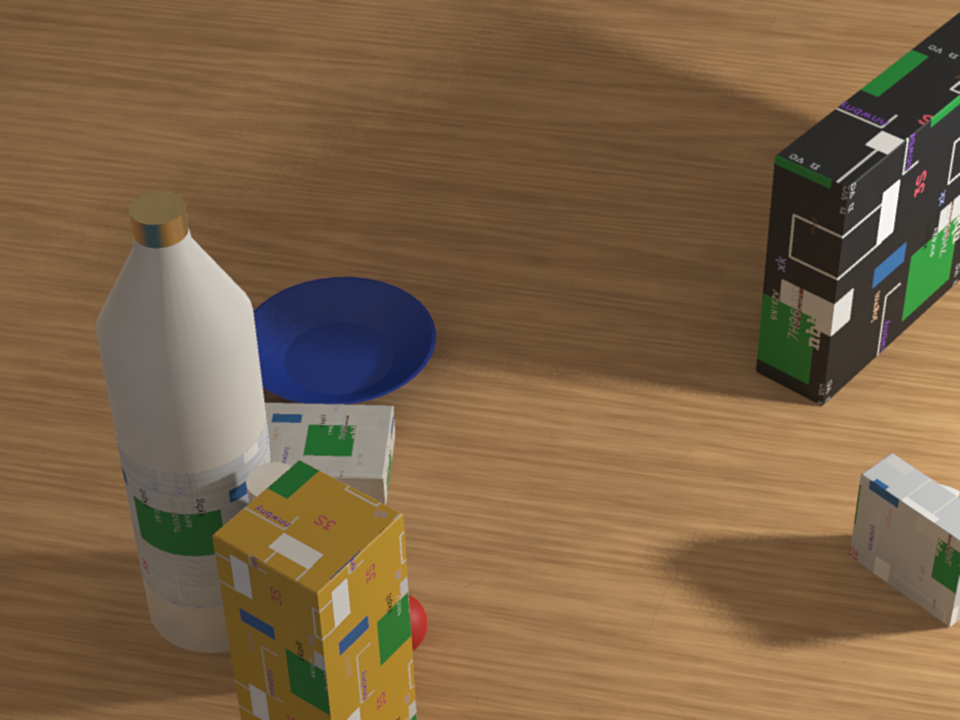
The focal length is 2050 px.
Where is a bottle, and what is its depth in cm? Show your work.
Location: (181, 413)
Edge pixels: (116, 434), (264, 408)
Size in pixels = sqrt((264 - 116)^2 + (434 - 408)^2) = 150 px
True size ≈ 8.5 cm
Distance = focal length * true size / size in pixels = 2050 * 8.5 / 150 = 116.2 cm
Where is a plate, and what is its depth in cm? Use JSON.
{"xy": [341, 340], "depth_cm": 148.5}
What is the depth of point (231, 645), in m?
1.099
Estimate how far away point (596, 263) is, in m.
1.552
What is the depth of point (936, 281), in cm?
149.1
